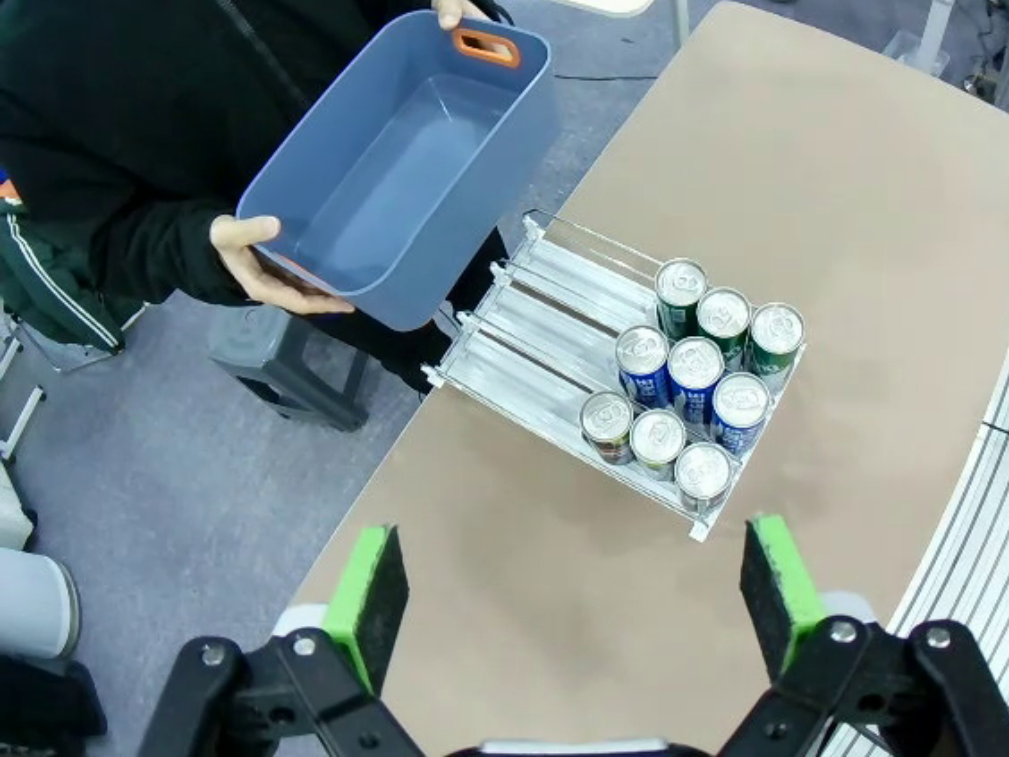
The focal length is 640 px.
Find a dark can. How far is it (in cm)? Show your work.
Position in the image: (641, 346)
Opposite edges: (620, 367), (666, 366)
Size in the image = √((666 − 620)² + (367 − 366)²) = 46 px
Physical size ≈ 4.3 cm
Depth = focal length × physical size / size in the image = 640 × 4.3 / 46 = 59.8 cm
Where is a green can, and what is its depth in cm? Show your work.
Position in the image: (721, 310)
Opposite edges: (698, 328), (746, 328)
Size in the image = 746 − 698 = 48 px
Physical size ≈ 4.6 cm
Depth = focal length × physical size / size in the image = 640 × 4.6 / 48 = 61.3 cm
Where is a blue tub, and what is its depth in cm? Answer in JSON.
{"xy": [396, 176], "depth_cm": 61.4}
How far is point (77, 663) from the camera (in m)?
1.565
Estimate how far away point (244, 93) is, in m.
0.554
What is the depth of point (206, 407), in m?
1.875
